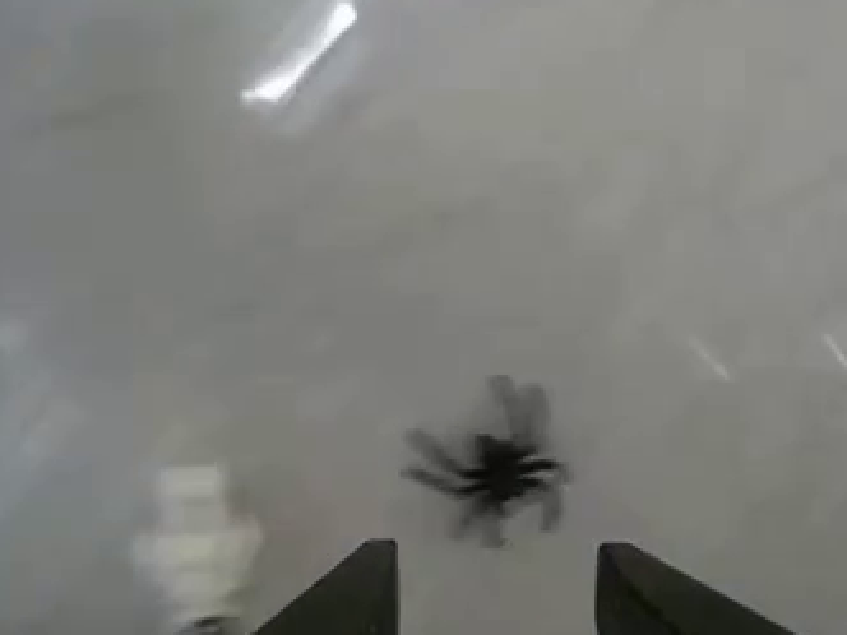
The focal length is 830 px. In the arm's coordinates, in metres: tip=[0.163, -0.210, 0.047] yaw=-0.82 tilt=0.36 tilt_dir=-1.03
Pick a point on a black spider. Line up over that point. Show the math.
Black spider: pixel (511, 478)
Going straight down, the gripper lands at: (387, 433)
Gap right in the picture ≈ 0.025 m
Gap up in the picture ≈ -0.014 m
Picture right, in the arm's axes = (cos(yaw), sin(yaw)) = (cos(-0.82), sin(-0.82)) = (0.682, -0.731)
Picture up, in the arm's axes = (-sin(yaw), cos(yaw)) = (0.731, 0.682)
Move = gap right × picture right + gap up × picture up = 0.025 × (0.682, -0.731) + (-0.014) × (0.731, 0.682) = (0.007, -0.028) m
New position = tip + move = (0.163, -0.210) + (0.007, -0.028) = (0.170, -0.238) m
Distance to move = √(0.007² + (-0.028)²) = 0.029 m
Lined up before the move (within 0.02 m)? 0.029 ≥ 0.02, so no
